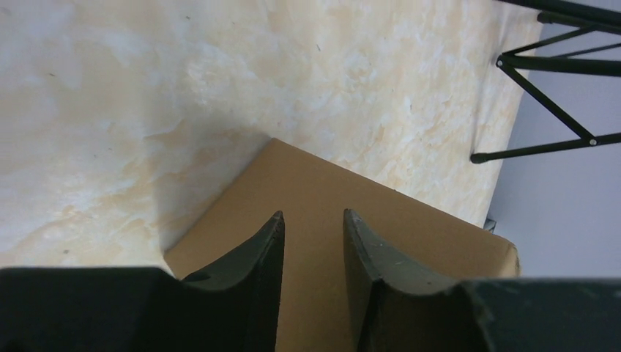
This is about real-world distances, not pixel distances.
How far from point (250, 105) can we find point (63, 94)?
0.11 metres

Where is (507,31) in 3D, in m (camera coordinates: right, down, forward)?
(0.286, -0.217, 0.468)

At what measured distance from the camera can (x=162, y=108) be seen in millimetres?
190

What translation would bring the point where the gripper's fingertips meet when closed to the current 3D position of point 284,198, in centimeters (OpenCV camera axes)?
(-2.1, -0.5, 5.9)

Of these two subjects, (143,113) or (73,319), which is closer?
(73,319)

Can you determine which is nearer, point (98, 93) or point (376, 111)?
point (98, 93)

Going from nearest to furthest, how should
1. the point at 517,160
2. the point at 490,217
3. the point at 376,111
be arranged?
1. the point at 376,111
2. the point at 517,160
3. the point at 490,217

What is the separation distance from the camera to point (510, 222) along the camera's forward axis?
729 mm

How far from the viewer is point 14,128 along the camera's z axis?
15.0 cm

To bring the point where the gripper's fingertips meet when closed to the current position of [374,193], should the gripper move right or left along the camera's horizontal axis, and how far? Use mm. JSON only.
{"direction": "right", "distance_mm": 33}

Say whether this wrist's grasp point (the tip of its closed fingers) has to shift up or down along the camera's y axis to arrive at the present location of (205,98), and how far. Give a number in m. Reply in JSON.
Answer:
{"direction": "up", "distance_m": 0.070}

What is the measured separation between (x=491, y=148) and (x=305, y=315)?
1.813 ft

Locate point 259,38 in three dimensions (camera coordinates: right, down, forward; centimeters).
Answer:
(-3.9, -9.4, 21.6)

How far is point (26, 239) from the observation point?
0.17 metres

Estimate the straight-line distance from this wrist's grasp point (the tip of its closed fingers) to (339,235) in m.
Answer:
0.03

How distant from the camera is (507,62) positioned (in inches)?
17.67

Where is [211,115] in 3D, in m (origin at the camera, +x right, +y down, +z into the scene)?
(-0.070, -0.041, 0.212)

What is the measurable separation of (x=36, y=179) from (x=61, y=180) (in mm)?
10

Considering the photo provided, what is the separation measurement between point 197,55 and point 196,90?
0.069 feet

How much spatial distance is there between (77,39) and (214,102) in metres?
0.08

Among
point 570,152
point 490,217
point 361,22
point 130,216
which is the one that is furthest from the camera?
point 490,217

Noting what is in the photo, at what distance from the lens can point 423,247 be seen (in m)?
0.15

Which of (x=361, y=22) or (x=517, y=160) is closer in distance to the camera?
(x=361, y=22)

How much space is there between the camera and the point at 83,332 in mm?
30

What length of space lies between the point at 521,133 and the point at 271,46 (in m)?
0.62

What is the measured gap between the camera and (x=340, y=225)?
0.581ft

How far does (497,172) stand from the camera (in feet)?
2.14
